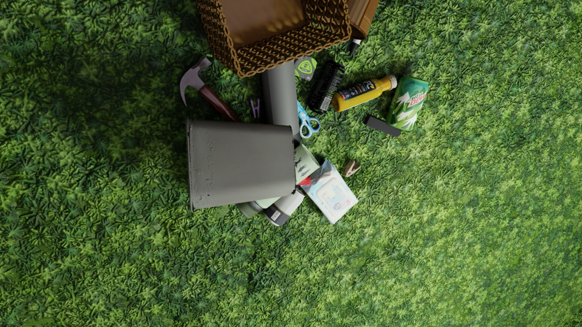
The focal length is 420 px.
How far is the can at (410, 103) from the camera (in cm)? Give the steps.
Edges: (416, 78), (397, 128)
Physical size across the line of sight ≈ 15.3 cm
Size in pixels = √((416 − 397)² + (128 − 78)²) = 53 px
Depth = focal length × physical size ÷ size in pixels = 420 × 15.3 ÷ 53 = 121.2 cm
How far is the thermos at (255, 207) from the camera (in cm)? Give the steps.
Edges: (244, 215), (311, 153)
Physical size across the line of sight ≈ 23.3 cm
Size in pixels = √((311 − 244)² + (215 − 153)²) = 91 px
Depth = focal length × physical size ÷ size in pixels = 420 × 23.3 ÷ 91 = 107.5 cm
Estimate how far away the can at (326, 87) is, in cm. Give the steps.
Edges: (338, 62), (314, 111)
Physical size across the line of sight ≈ 14.1 cm
Size in pixels = √((338 − 314)² + (111 − 62)²) = 55 px
Depth = focal length × physical size ÷ size in pixels = 420 × 14.1 ÷ 55 = 107.7 cm
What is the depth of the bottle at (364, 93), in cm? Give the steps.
Edges: (331, 104), (396, 79)
Physical size across the line of sight ≈ 18.9 cm
Size in pixels = √((396 − 331)² + (104 − 79)²) = 70 px
Depth = focal length × physical size ÷ size in pixels = 420 × 18.9 ÷ 70 = 113.4 cm
